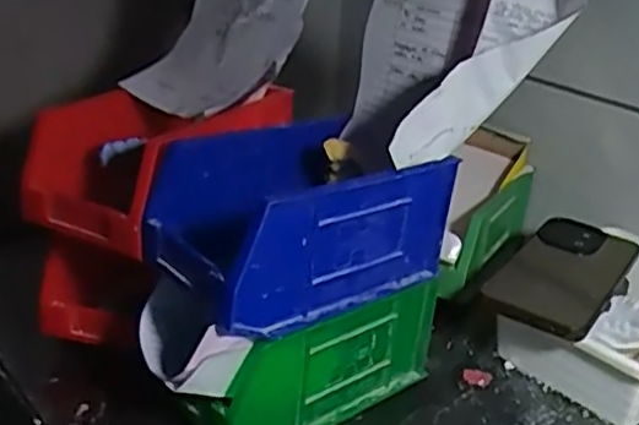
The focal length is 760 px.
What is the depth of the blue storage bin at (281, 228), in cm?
47.6
